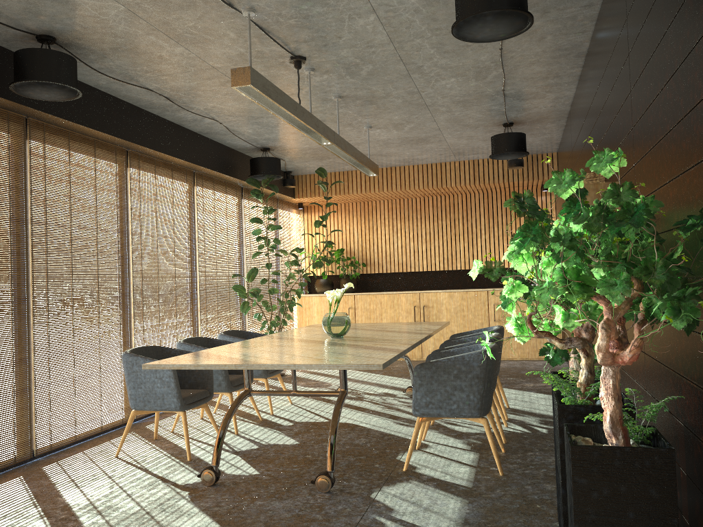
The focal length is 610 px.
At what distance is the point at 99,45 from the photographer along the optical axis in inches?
197

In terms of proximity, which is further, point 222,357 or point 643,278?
point 222,357

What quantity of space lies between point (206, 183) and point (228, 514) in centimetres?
555

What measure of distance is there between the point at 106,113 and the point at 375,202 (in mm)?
6603

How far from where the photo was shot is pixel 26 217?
542 cm

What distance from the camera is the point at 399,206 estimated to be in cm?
1192

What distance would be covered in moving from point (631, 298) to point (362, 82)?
453 cm

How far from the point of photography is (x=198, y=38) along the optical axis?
4.94m

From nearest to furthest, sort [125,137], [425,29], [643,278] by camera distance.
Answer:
[643,278], [425,29], [125,137]

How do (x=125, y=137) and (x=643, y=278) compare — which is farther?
(x=125, y=137)

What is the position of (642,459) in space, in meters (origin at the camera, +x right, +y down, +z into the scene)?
(0.97, 0.65, 2.02)

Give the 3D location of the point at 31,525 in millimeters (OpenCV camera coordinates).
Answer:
(-2039, 1671, 3885)

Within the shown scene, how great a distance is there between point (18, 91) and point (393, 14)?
2966mm

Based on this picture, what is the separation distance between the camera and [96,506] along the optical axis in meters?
4.19

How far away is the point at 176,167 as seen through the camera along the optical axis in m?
7.90

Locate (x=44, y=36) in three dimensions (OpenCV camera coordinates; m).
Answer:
(-2.40, -1.77, 4.75)

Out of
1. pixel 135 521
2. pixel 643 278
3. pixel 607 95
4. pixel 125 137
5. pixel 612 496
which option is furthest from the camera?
pixel 125 137

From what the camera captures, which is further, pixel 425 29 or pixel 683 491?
pixel 425 29

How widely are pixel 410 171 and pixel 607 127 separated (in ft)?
20.4

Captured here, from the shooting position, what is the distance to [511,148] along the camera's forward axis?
25.7 feet

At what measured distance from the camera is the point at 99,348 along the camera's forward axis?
247 inches

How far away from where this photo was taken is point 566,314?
8.04 ft

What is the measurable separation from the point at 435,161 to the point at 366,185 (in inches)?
51.7
